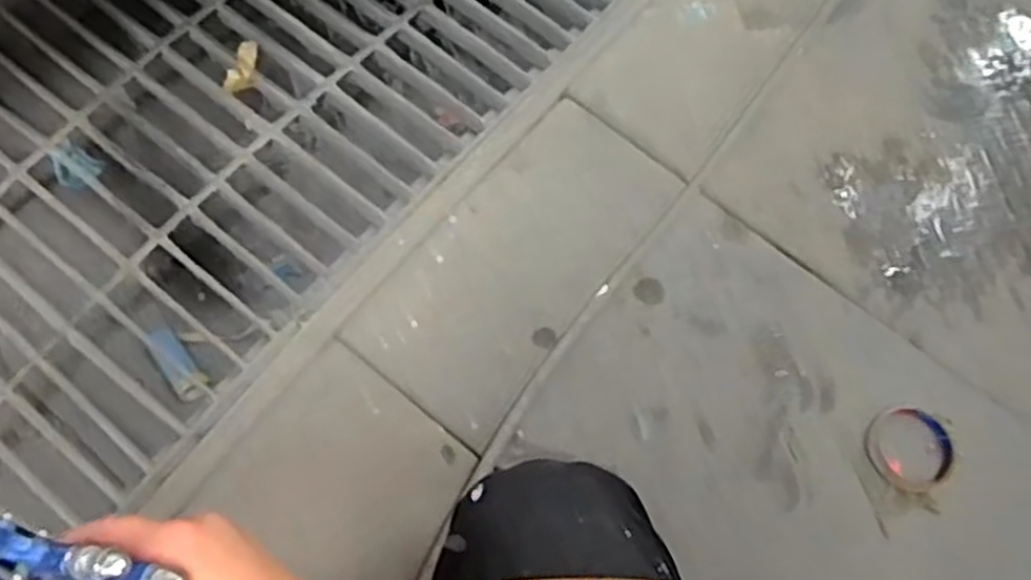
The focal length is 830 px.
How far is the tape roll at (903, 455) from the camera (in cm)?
81.4
